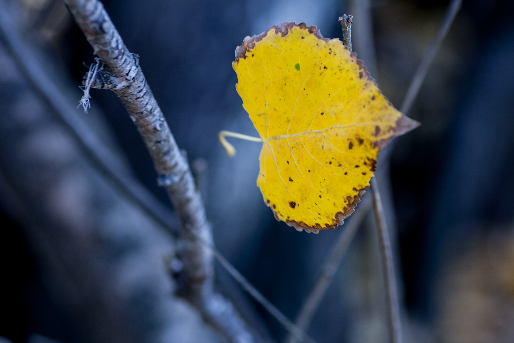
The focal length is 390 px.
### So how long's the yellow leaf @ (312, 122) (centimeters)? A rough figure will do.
5

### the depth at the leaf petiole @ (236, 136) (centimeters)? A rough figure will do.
12

